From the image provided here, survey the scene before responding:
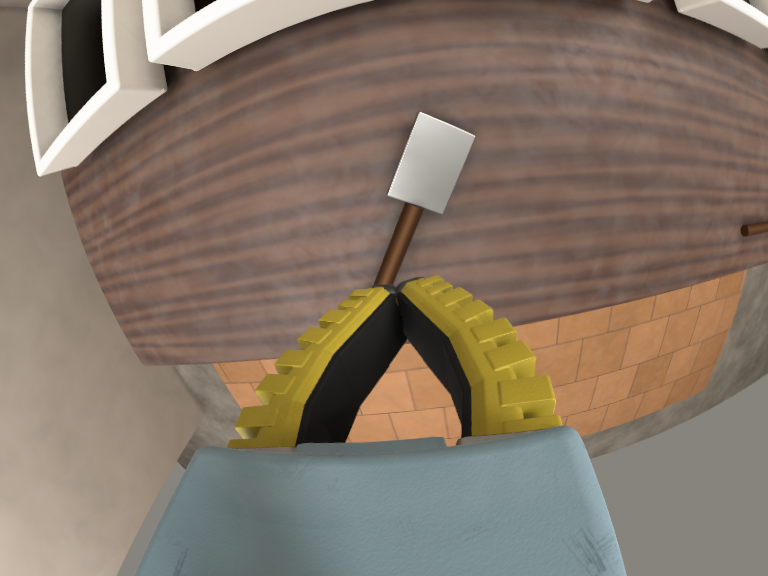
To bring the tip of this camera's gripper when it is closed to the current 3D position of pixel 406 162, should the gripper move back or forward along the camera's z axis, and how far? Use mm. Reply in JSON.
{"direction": "forward", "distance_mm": 173}

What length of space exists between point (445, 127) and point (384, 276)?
18.6 centimetres

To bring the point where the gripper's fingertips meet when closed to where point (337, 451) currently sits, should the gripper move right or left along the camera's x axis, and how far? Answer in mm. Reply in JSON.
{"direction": "left", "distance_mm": 17}

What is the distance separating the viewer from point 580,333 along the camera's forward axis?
1289mm

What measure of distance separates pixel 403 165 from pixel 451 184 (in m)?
0.059

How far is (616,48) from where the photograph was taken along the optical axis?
0.228 m

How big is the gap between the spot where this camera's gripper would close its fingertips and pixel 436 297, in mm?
30

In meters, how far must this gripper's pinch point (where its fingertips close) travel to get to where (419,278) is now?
0.018

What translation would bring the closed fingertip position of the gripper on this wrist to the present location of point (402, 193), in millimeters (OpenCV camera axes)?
(12, -114, 191)

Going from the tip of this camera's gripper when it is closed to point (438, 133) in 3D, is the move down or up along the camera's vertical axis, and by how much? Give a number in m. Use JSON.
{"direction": "up", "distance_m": 0.174}

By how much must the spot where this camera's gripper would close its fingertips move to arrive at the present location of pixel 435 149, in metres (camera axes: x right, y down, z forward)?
(0.047, -0.159, 0.168)

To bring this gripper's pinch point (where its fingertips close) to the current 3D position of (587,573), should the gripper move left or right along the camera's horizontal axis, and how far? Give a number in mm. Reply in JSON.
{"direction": "right", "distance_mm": 17}

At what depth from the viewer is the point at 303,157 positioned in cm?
33.9

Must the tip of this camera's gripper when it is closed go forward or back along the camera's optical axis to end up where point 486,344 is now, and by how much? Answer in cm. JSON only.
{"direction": "back", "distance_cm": 5.7}

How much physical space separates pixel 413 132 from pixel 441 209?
0.306 feet

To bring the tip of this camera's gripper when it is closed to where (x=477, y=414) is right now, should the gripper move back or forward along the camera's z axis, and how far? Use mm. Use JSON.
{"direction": "back", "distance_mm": 76}

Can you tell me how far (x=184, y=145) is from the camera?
336 millimetres

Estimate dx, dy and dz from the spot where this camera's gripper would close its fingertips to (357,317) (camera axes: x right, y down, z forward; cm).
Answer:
(-1.8, 0.0, -2.4)

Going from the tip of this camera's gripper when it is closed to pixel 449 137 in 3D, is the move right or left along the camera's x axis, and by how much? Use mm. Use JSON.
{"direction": "right", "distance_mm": 62}

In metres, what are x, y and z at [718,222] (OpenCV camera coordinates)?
(0.562, -0.110, 0.296)
